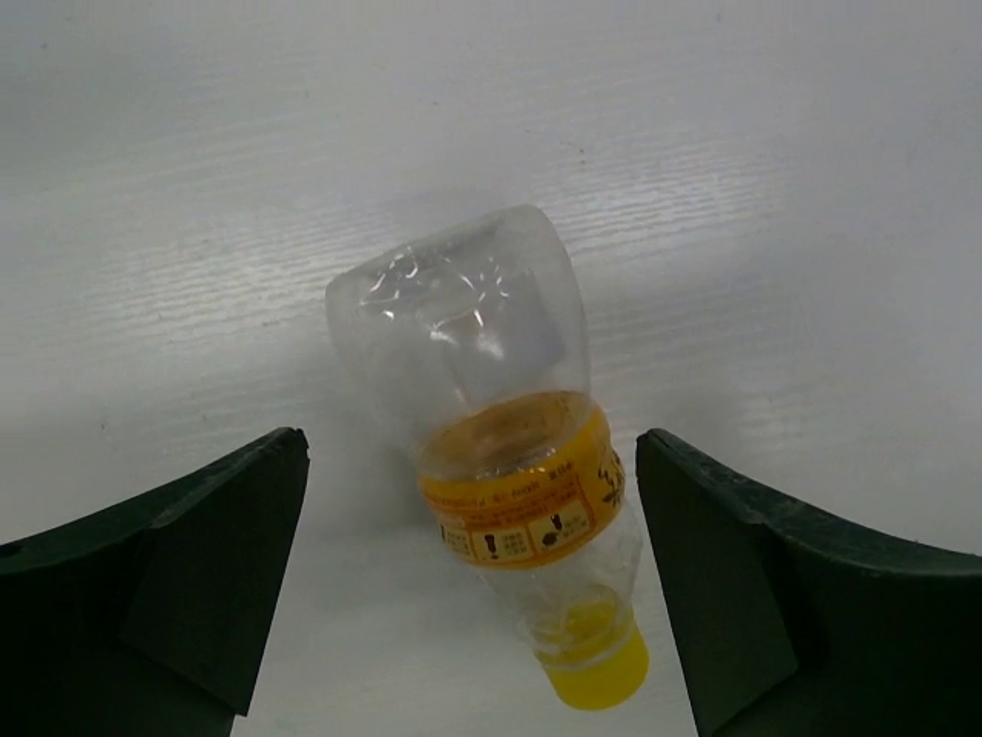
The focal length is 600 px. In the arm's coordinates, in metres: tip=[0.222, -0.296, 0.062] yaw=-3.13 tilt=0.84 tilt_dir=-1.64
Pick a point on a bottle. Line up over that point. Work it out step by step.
Bottle: at (530, 459)
Spot straight below the gripper: (470, 436)
Offset right in the picture ≈ 0.015 m
Offset up in the picture ≈ -0.004 m
Picture right, in the arm's axes = (cos(yaw), sin(yaw)) = (cos(-3.13), sin(-3.13)) = (-1.000, -0.012)
Picture up, in the arm's axes = (-sin(yaw), cos(yaw)) = (0.012, -1.000)
Move = offset right * picture right + offset up * picture up = 0.015 * (-1.000, -0.012) + (-0.004) * (0.012, -1.000) = (-0.015, 0.004) m
New position = tip + move = (0.222, -0.296) + (-0.015, 0.004) = (0.207, -0.292) m
Length of the move = sqrt((-0.015)^2 + 0.004^2) = 0.016 m
Lined up already (within 0.02 m)? 0.016 < 0.02, so yes
